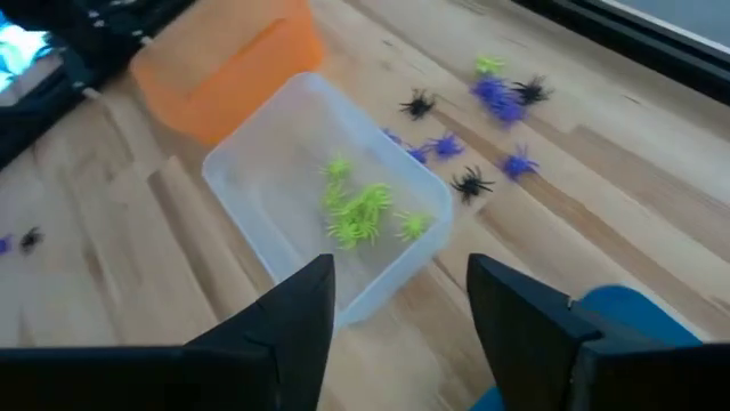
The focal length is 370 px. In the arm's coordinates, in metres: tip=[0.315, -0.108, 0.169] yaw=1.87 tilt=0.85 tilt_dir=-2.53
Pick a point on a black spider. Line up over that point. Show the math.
Black spider: pixel (472, 184)
Going straight down, the gripper lands at: (469, 332)
Offset right in the picture ≈ 0.015 m
Offset up in the picture ≈ 0.114 m
Picture right, in the arm's axes = (cos(yaw), sin(yaw)) = (cos(1.87), sin(1.87)) = (-0.295, 0.956)
Picture up, in the arm's axes = (-sin(yaw), cos(yaw)) = (-0.956, -0.295)
Move = offset right × picture right + offset up × picture up = 0.015 × (-0.295, 0.956) + 0.114 × (-0.956, -0.295) = (-0.113, -0.019) m
New position = tip + move = (0.315, -0.108) + (-0.113, -0.019) = (0.202, -0.127) m
Distance to move = √((-0.113)² + (-0.019)²) = 0.115 m
Lined up before moving (within 0.02 m)? 0.115 ≥ 0.02, so no
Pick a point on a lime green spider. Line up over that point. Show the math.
Lime green spider: pixel (414, 226)
Going straight down, the gripper lands at: (469, 332)
Offset right in the picture ≈ -0.034 m
Offset up in the picture ≈ 0.083 m
Picture right, in the arm's axes = (cos(yaw), sin(yaw)) = (cos(1.87), sin(1.87)) = (-0.295, 0.956)
Picture up, in the arm's axes = (-sin(yaw), cos(yaw)) = (-0.956, -0.295)
Move = offset right × picture right + offset up × picture up = -0.034 × (-0.295, 0.956) + 0.083 × (-0.956, -0.295) = (-0.069, -0.057) m
New position = tip + move = (0.315, -0.108) + (-0.069, -0.057) = (0.246, -0.165) m
Distance to move = √((-0.069)² + (-0.057)²) = 0.089 m
Lined up before moving (within 0.02 m)? 0.089 ≥ 0.02, so no
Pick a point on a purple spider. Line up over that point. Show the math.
Purple spider: pixel (518, 164)
Going straight down, the gripper lands at: (469, 332)
Offset right in the picture ≈ 0.052 m
Offset up in the picture ≈ 0.125 m
Picture right, in the arm's axes = (cos(yaw), sin(yaw)) = (cos(1.87), sin(1.87)) = (-0.295, 0.956)
Picture up, in the arm's axes = (-sin(yaw), cos(yaw)) = (-0.956, -0.295)
Move = offset right × picture right + offset up × picture up = 0.052 × (-0.295, 0.956) + 0.125 × (-0.956, -0.295) = (-0.135, 0.013) m
New position = tip + move = (0.315, -0.108) + (-0.135, 0.013) = (0.180, -0.095) m
Distance to move = √((-0.135)² + 0.013²) = 0.136 m
Lined up before moving (within 0.02 m)? 0.136 ≥ 0.02, so no
